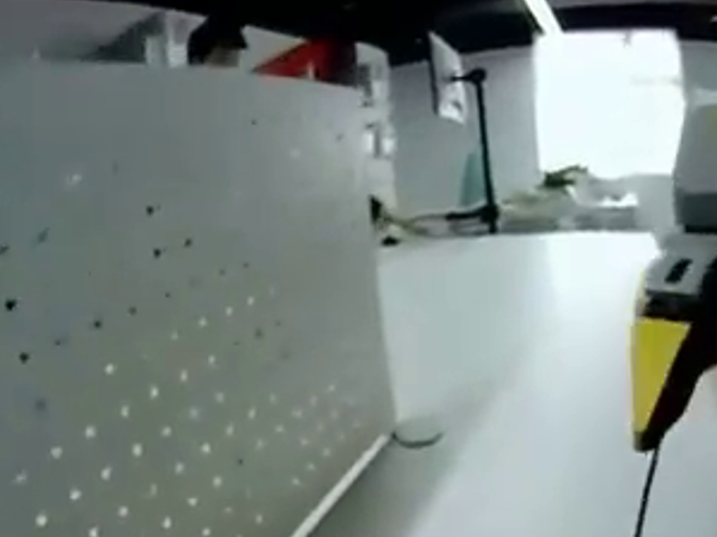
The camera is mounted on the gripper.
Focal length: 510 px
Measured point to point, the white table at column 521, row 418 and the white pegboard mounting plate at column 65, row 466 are 18 in apart.
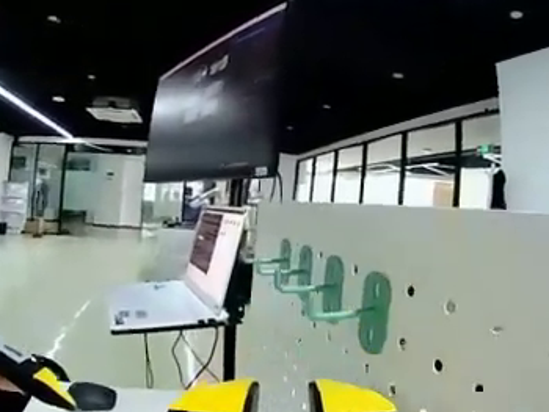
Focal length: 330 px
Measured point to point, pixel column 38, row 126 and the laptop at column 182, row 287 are 226 in apart.
